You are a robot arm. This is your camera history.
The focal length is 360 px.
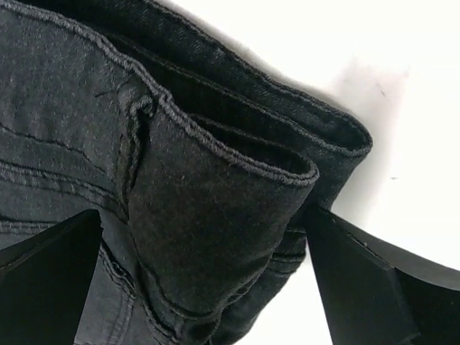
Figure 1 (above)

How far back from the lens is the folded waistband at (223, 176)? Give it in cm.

That's 10.6 centimetres.

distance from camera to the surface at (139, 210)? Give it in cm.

I'd say 12.3 centimetres.

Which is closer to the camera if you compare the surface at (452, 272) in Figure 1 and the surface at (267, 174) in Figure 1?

The surface at (452, 272) in Figure 1 is in front.

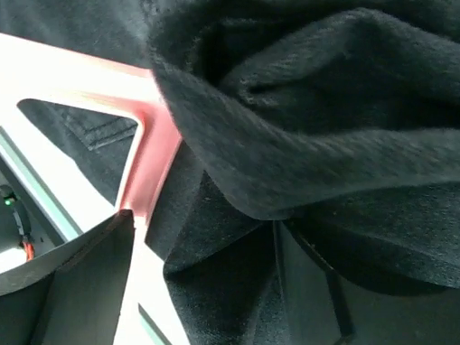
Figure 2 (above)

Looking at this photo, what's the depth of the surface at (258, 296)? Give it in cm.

That's 14.5 centimetres.

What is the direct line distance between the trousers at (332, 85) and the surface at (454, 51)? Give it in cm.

Straight line: 2.9 centimetres.

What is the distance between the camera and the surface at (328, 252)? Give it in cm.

Approximately 9.4 centimetres.

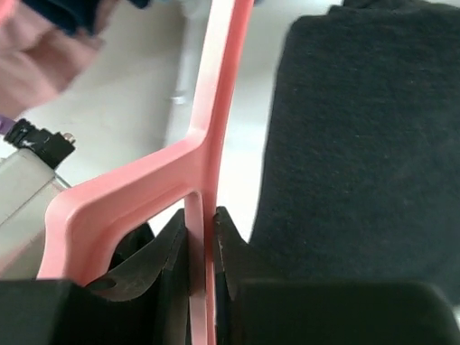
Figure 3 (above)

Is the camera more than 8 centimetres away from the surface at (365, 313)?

No.

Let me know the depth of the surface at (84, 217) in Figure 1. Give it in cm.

Close to 12.8 centimetres.

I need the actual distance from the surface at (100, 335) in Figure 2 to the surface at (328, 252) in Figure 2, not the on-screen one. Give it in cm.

Somewhere around 7.0 centimetres.

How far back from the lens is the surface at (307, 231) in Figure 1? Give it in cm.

About 14.6 centimetres.

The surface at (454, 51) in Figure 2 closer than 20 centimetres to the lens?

Yes.

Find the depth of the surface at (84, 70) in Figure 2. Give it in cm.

The surface at (84, 70) in Figure 2 sits about 11.3 centimetres away.

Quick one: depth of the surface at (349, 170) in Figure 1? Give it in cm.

The depth is 13.3 centimetres.

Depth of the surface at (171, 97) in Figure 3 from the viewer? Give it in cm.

About 73.8 centimetres from the camera.

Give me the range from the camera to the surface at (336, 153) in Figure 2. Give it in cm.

9.1 centimetres.

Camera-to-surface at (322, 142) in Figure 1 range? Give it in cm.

Looks like 12.7 centimetres.

